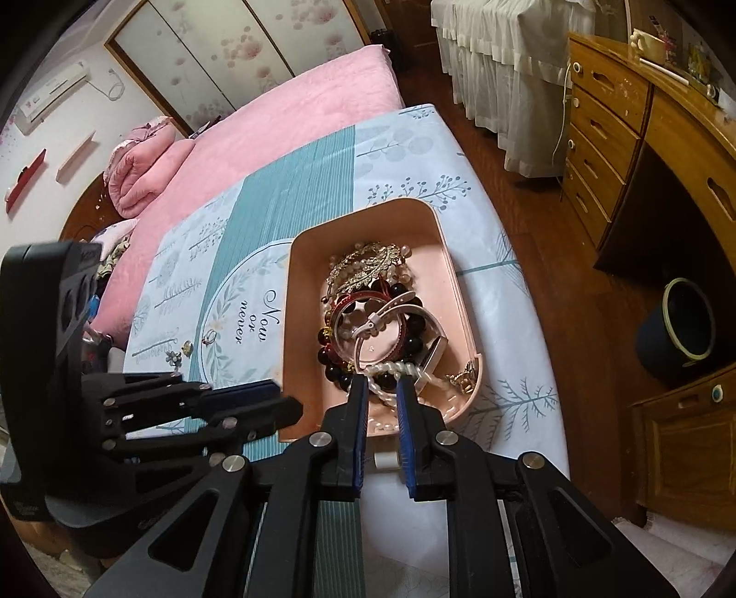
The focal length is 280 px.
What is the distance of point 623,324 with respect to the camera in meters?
0.690

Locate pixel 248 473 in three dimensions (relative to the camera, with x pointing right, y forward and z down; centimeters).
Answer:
(-3.6, 6.3, 4.3)

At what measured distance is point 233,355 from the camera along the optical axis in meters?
0.273

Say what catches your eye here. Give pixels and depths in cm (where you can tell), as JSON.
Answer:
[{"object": "floor", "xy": [520, 207], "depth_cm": 97.2}, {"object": "wooden desk", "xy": [667, 120]}]

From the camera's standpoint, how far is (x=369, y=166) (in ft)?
1.071

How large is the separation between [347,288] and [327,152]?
289 millimetres

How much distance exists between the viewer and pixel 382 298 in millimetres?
211

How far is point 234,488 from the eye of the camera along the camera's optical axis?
0.055 meters

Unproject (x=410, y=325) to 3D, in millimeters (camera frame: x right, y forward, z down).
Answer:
(22, 205, 7)

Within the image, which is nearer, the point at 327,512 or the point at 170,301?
the point at 327,512

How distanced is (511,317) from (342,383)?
0.136 m

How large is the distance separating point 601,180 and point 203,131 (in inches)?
114.47

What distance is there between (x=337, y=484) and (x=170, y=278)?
20.61 inches

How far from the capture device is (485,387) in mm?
182

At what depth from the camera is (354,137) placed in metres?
0.376

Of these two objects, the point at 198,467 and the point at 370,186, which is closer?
the point at 198,467

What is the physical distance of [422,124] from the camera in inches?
13.19
